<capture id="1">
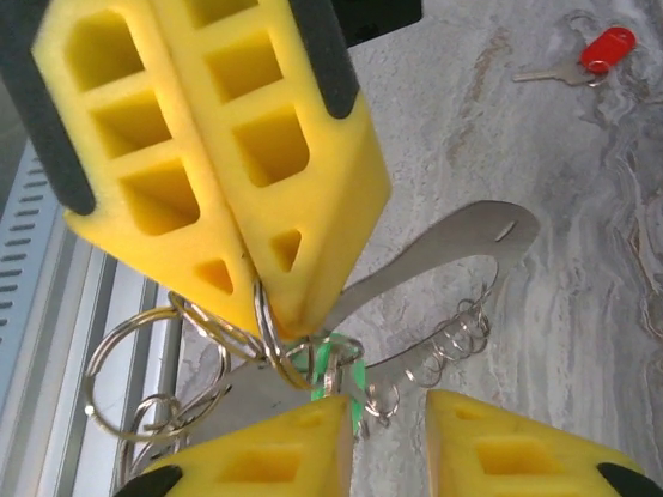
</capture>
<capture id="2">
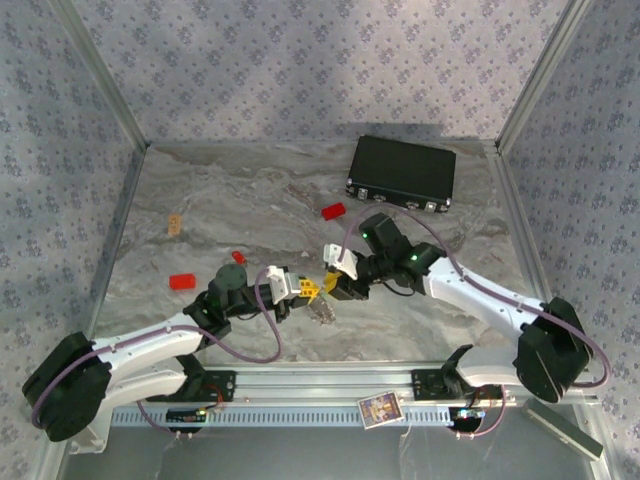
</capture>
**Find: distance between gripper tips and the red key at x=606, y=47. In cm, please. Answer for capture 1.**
31.2 cm

